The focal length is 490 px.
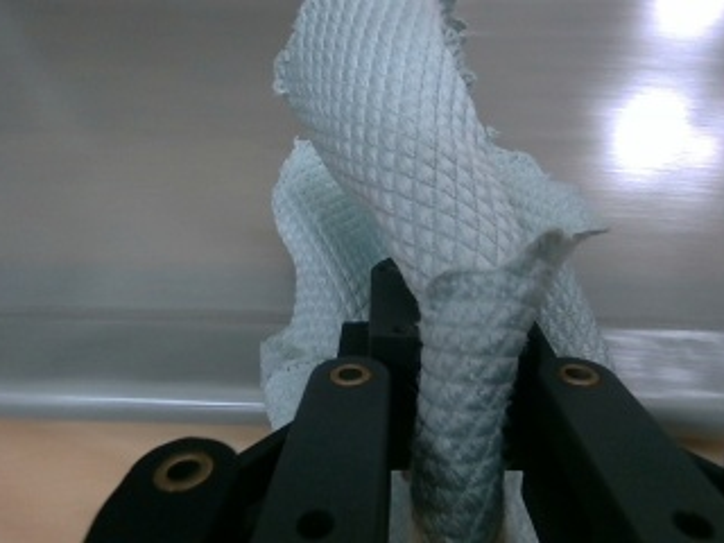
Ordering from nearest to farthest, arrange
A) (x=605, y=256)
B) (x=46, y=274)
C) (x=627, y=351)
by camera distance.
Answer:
(x=627, y=351), (x=605, y=256), (x=46, y=274)

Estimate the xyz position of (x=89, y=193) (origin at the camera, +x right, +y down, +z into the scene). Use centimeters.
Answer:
(-8.5, -2.4, 15.9)

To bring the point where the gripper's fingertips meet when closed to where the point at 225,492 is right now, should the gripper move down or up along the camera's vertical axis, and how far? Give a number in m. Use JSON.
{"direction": "down", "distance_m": 0.018}

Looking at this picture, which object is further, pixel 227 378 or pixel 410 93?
pixel 227 378

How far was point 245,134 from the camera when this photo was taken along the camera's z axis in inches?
6.75

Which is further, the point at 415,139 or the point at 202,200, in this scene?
the point at 202,200

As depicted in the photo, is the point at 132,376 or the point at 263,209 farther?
the point at 263,209

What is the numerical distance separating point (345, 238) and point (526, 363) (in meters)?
0.042

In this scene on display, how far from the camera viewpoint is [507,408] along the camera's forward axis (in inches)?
2.99

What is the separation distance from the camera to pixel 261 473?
0.066 meters

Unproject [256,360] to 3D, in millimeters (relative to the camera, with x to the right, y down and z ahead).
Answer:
(-21, 18, 102)

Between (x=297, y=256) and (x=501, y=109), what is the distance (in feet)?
0.341

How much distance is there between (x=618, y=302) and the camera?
107 millimetres

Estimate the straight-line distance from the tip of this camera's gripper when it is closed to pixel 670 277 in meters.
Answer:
0.064

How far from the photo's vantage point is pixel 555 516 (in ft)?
0.218

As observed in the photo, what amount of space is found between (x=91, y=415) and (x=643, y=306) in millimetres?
128

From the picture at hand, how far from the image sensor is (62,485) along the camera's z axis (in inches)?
4.28

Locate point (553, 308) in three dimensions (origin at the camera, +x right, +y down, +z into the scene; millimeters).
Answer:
(35, 7, 89)

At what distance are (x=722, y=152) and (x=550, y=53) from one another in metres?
0.073

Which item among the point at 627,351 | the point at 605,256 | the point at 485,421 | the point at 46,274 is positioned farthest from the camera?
the point at 46,274

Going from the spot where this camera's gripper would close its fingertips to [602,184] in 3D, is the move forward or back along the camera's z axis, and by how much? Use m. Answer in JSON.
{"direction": "forward", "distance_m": 0.035}

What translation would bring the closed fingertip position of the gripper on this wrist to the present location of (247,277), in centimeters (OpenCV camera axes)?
(-4.4, -0.5, 1.2)

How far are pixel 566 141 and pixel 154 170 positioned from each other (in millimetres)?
135

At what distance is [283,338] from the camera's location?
101 millimetres

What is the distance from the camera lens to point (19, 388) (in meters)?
0.123

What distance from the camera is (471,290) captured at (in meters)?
0.072

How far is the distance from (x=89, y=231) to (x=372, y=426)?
0.124 m
